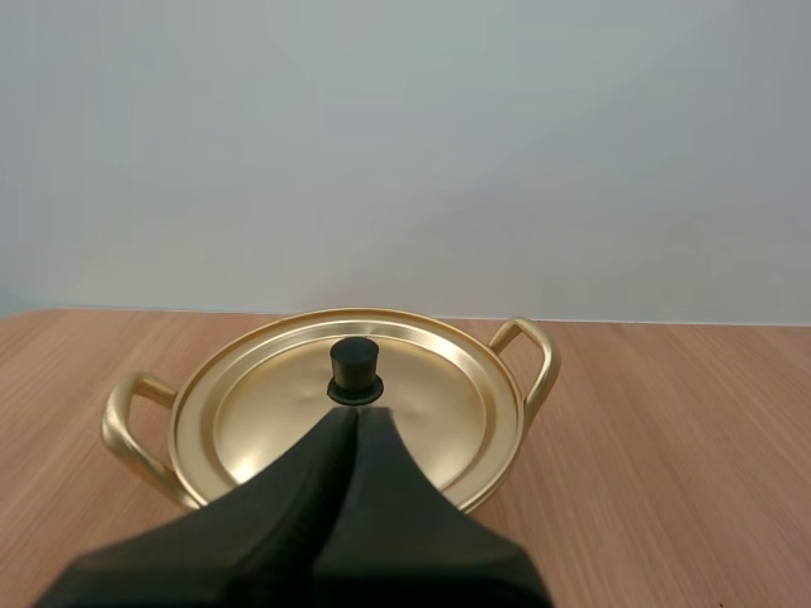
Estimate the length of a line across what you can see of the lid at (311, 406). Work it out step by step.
Physical span ≈ 16.5 cm
Opposite edges: (175, 403), (522, 412)
Span in the image = √((522 - 175)² + (412 - 403)²) = 347 px
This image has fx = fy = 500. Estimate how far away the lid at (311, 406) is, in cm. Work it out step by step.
Distance = focal length × physical span / span in the image = 500 × 16.5 / 347 = 23.8 cm
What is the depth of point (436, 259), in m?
0.425
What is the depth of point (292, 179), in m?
0.390
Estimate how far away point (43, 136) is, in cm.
37.3
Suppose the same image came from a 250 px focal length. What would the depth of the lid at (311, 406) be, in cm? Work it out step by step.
Distance = focal length × physical span / span in the image = 250 × 16.5 / 347 = 11.9 cm
